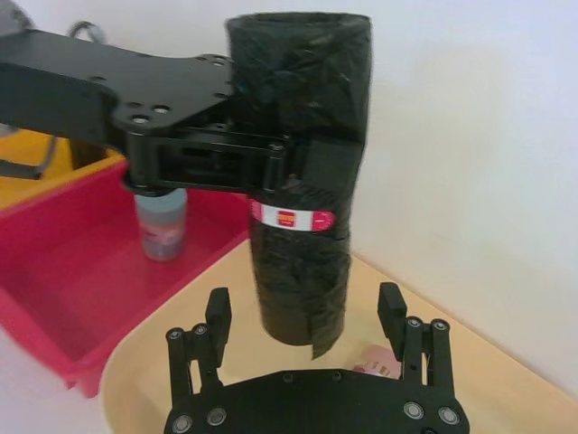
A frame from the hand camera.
Is the spot at pixel (528, 62) at a shallower depth than the spot at pixel (236, 301)? -> yes
The spot at pixel (145, 334) is how far from the camera? [cm] -> approximately 27.0 cm
Is the spot at pixel (203, 102) out past 9 cm from the camera? -> yes
What's the extra depth of the spot at pixel (283, 250) beyond the spot at pixel (315, 82)? [cm] -> approximately 3.6 cm
What's the camera depth reading for the spot at pixel (105, 287)? [cm] -> approximately 35.8 cm
Now find how far the spot at pixel (528, 62) is from the spot at pixel (203, 102). [cm] -> approximately 20.4 cm
